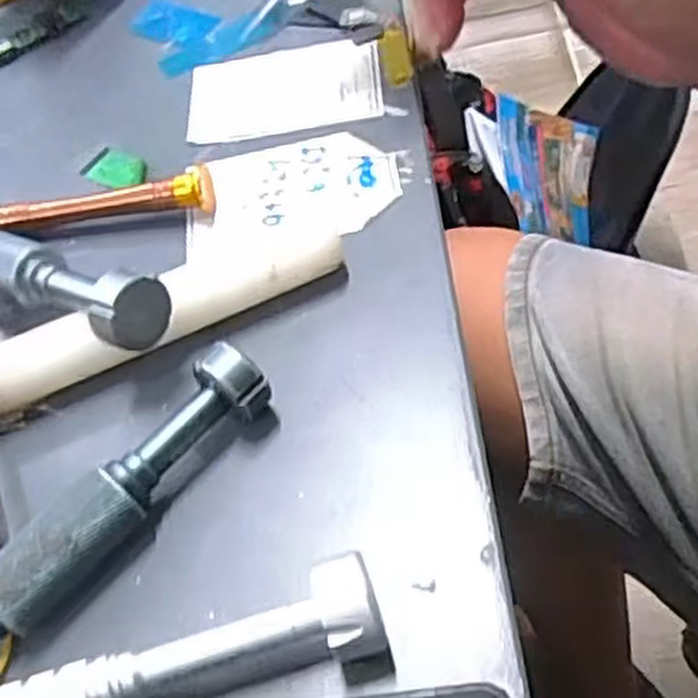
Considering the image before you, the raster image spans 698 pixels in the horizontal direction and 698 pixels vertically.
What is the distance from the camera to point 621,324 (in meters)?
0.448

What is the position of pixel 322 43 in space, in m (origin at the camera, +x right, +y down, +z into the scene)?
(-0.009, -0.098, 0.275)

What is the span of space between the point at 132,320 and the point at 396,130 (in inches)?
4.07

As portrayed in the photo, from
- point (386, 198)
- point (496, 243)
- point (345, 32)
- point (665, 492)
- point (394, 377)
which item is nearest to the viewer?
point (394, 377)

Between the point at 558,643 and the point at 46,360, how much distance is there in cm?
66.4

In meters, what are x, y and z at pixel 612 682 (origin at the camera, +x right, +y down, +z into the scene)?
(0.238, 0.302, 0.749)

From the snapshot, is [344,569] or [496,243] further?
[496,243]

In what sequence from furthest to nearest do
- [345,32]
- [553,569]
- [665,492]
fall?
[553,569] > [665,492] > [345,32]

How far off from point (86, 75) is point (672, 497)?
0.337 m

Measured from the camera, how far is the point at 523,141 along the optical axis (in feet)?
3.010

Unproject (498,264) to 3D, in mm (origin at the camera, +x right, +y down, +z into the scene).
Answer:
(90, -51, 516)

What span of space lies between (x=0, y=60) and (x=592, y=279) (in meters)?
0.317

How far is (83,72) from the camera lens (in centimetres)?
28.9

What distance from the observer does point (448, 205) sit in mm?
797

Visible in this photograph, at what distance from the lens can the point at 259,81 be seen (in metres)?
0.269

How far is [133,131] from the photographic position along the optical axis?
0.264 metres

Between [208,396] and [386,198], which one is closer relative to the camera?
[208,396]

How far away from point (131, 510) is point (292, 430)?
0.133ft

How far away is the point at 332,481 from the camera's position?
0.180m

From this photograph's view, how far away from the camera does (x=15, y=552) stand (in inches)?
6.38

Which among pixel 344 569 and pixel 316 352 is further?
pixel 316 352

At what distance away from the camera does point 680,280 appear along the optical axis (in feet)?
1.549

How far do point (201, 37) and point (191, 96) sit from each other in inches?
1.24
